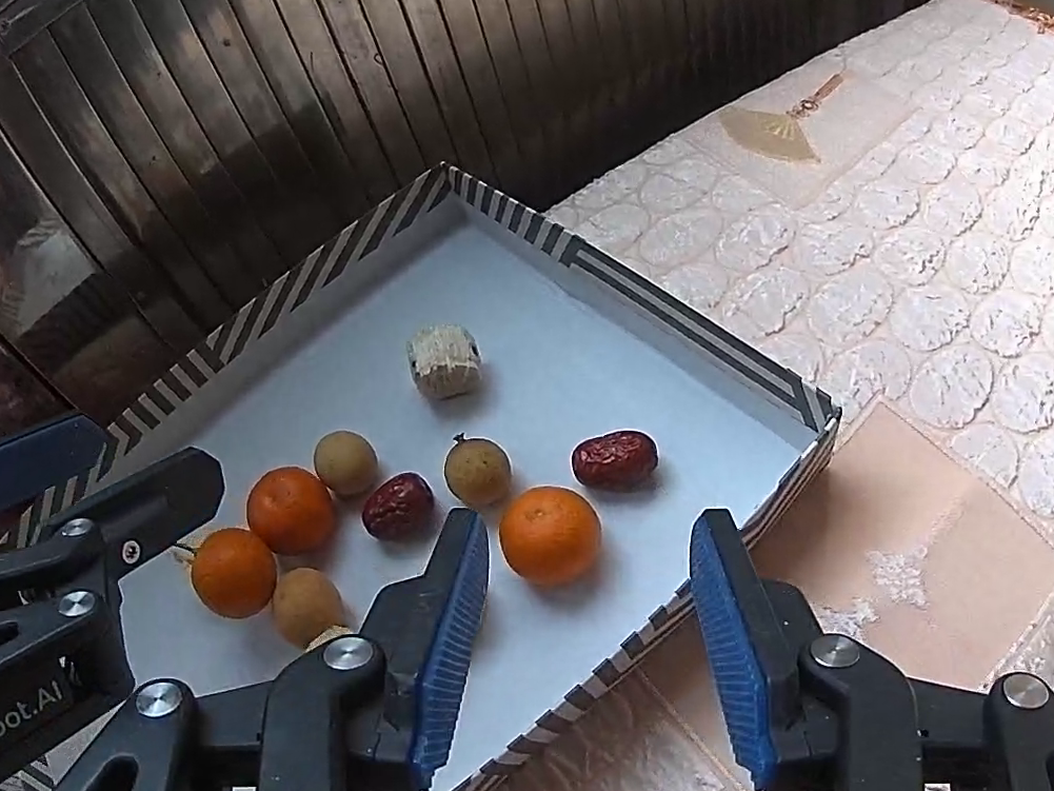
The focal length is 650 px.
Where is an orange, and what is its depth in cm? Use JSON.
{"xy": [552, 531], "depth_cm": 19.2}
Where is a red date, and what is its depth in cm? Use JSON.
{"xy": [622, 460], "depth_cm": 21.4}
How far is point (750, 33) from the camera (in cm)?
51.0
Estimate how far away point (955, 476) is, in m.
0.200
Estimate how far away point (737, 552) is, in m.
0.104
